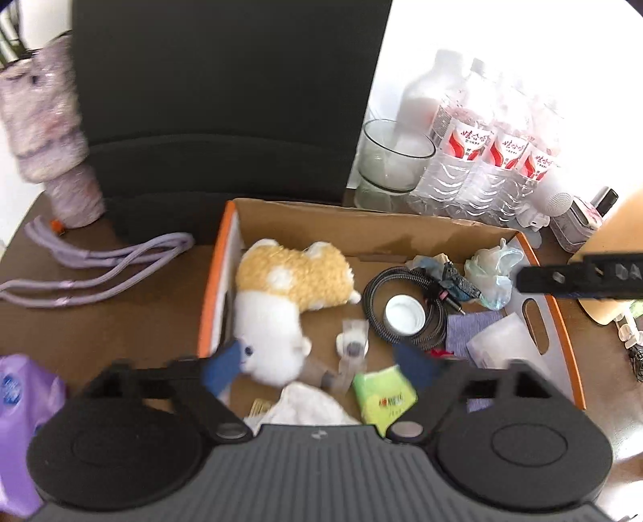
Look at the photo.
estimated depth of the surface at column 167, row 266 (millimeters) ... 287
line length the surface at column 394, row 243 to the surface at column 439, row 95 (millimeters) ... 182
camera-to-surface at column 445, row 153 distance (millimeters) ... 308
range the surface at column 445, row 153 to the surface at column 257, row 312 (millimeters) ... 266
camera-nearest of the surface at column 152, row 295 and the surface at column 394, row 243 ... surface at column 152, row 295
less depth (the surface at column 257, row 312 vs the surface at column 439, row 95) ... surface at column 257, row 312
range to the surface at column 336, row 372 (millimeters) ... 251
